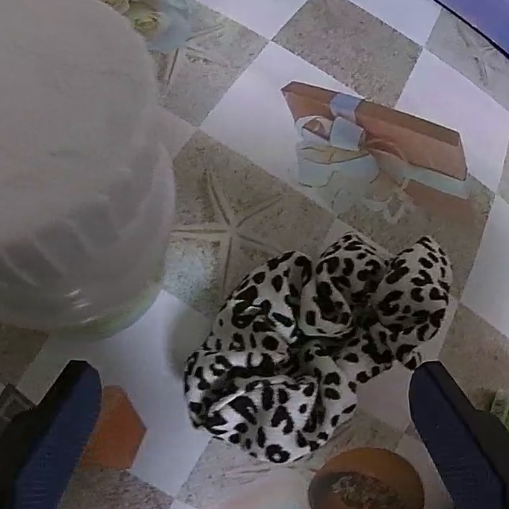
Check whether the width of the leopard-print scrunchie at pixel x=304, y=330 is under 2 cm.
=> no
